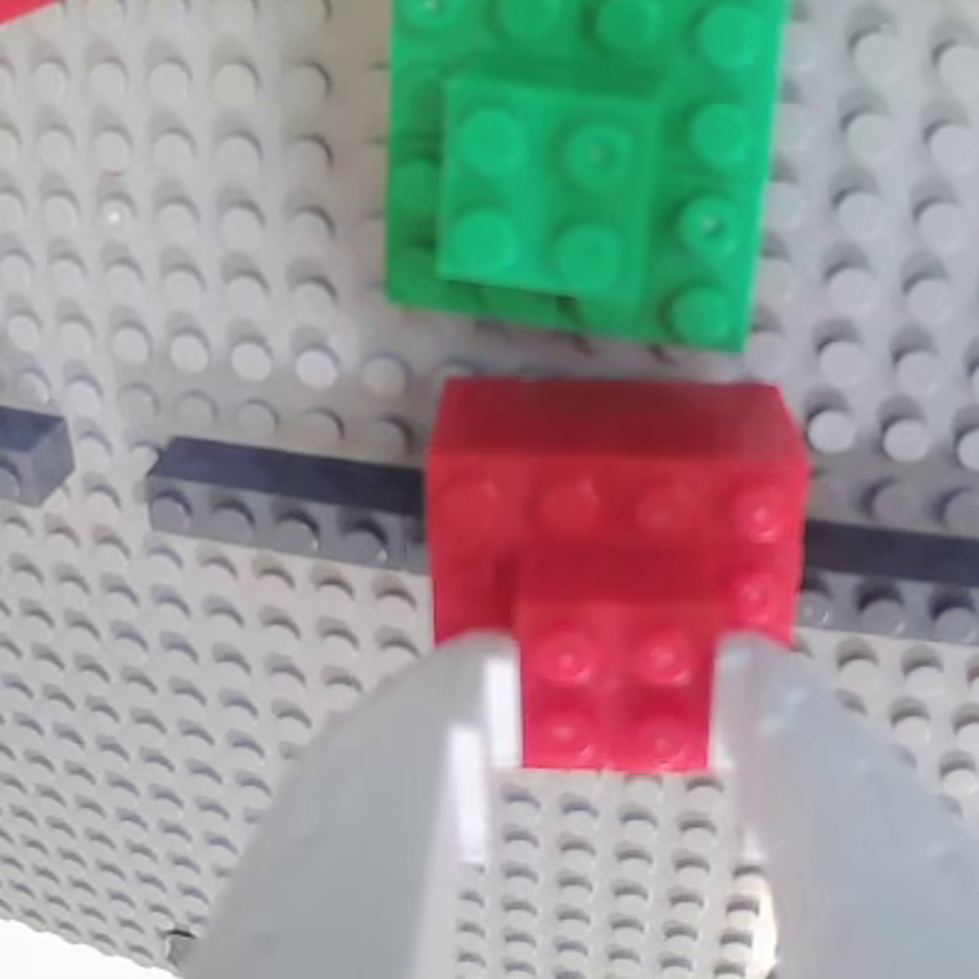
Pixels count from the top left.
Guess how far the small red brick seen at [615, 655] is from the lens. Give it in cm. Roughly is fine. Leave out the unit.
12
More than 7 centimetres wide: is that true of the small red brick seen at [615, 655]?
no
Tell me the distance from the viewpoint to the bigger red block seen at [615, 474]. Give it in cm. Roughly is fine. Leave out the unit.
12
